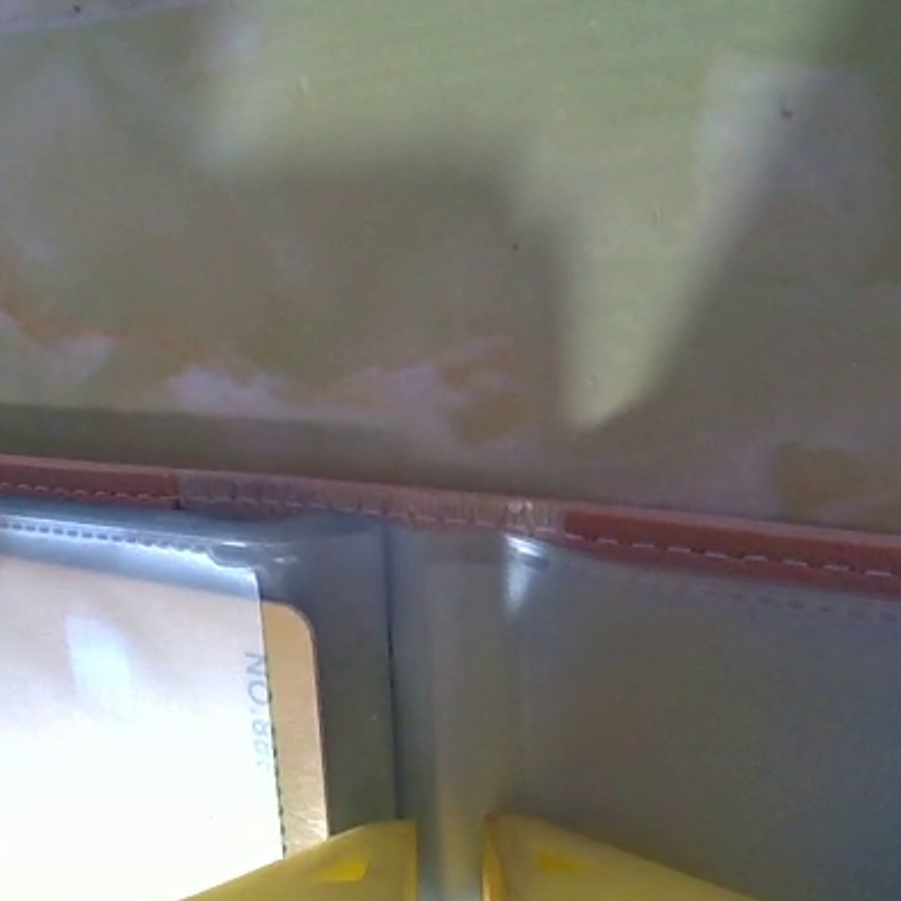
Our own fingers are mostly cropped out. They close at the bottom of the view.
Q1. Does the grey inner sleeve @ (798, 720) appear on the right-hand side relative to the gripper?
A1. Yes.

